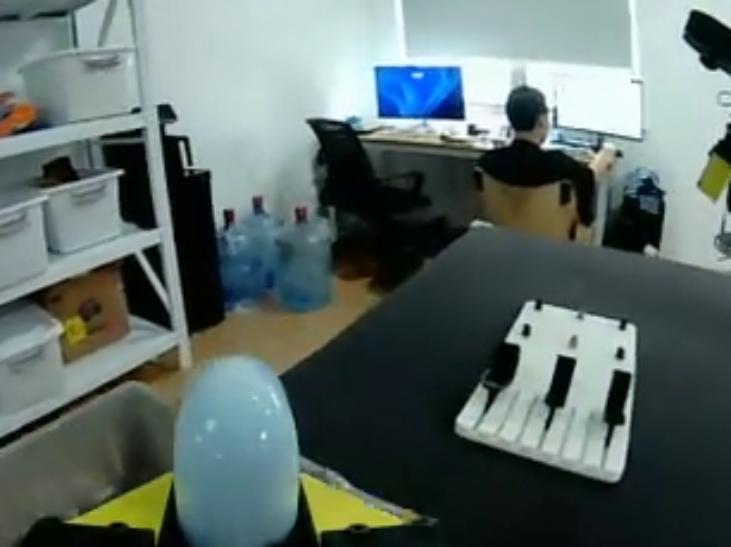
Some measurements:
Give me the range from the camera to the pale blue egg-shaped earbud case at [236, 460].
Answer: about 0.085 m
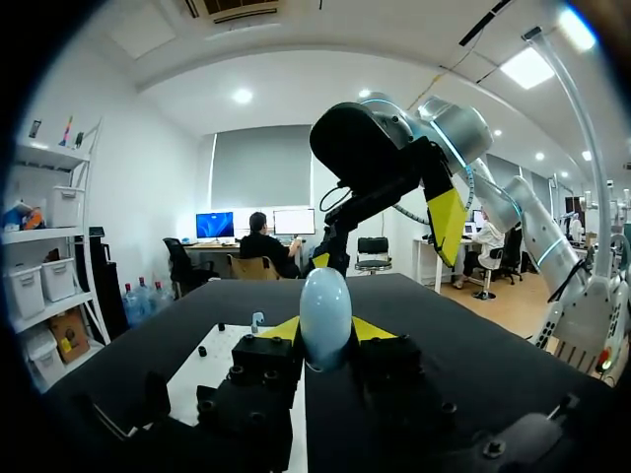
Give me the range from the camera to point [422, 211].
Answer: about 2.670 m
